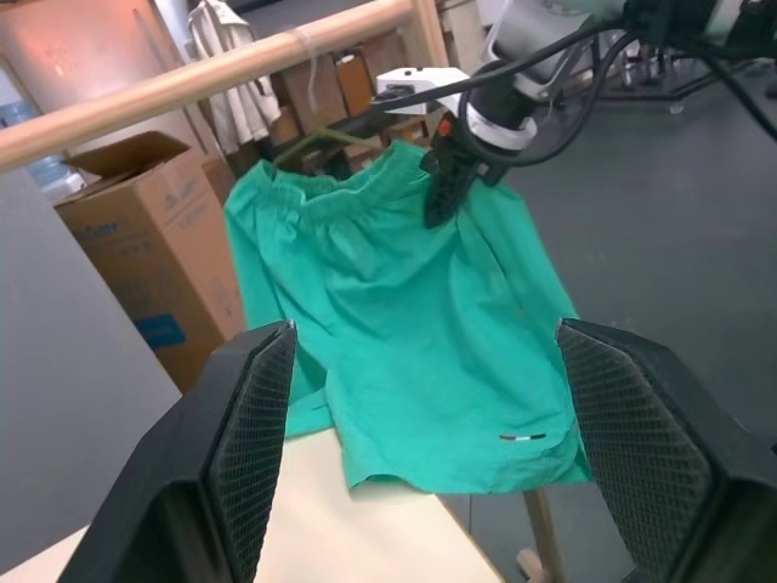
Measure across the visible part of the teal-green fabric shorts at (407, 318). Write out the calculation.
Actual size ≈ 28.3 cm
Endpoints: (384, 155), (433, 491)
Apparent size = √((433 - 384)² + (491 - 155)²) = 340 px
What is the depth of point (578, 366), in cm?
9.7
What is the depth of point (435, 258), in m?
0.445
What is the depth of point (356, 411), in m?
0.437
